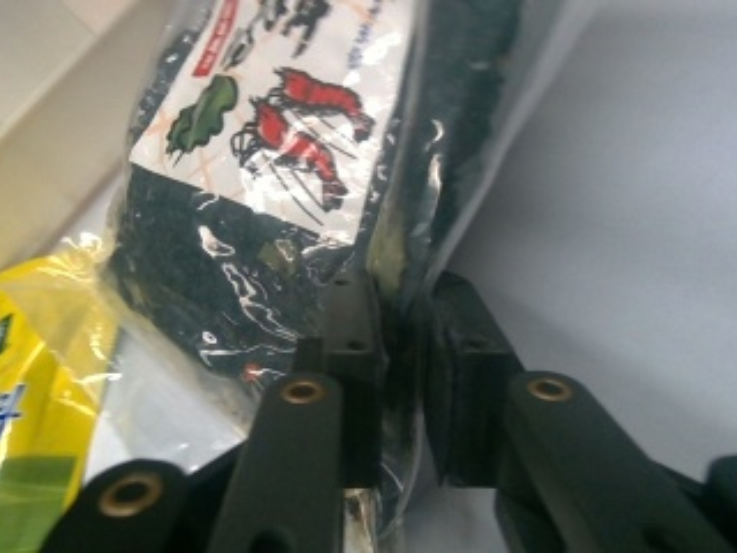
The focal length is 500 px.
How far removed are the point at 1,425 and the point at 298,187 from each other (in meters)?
0.127

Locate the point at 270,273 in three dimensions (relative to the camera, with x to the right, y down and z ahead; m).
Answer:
(-0.024, -0.001, 0.122)

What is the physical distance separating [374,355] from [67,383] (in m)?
0.146

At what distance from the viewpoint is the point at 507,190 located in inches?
5.81

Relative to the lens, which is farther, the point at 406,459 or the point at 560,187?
the point at 560,187

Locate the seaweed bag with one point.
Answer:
(268,173)

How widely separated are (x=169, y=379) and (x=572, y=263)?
12.9 centimetres

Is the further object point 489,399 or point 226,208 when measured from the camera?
point 226,208

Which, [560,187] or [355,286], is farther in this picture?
[560,187]

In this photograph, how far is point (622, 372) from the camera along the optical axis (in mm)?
109

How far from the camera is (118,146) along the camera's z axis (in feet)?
0.827

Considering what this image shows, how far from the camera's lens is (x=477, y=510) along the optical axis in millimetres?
107

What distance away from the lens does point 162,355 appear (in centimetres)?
16.7

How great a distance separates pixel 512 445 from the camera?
0.067 metres

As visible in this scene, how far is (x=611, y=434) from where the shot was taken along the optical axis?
0.191ft

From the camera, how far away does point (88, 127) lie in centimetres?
23.6

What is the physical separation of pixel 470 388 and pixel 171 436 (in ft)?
0.372

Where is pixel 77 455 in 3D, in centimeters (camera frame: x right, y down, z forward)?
(-9.6, 5.9, 16.1)
